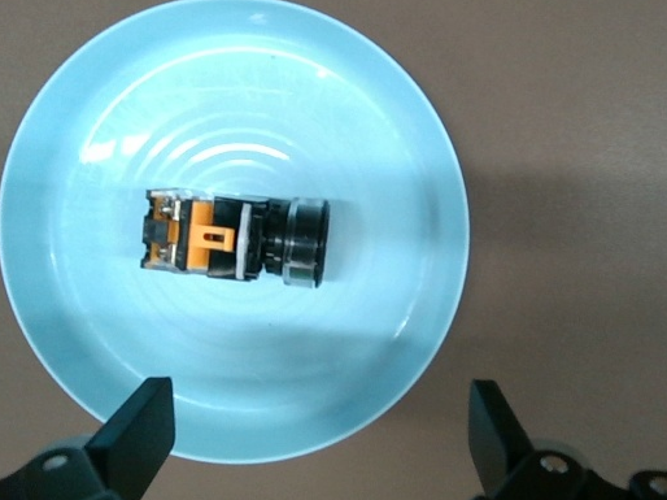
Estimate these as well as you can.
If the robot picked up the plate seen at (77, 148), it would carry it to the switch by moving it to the right in the frame.
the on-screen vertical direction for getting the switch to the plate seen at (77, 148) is up
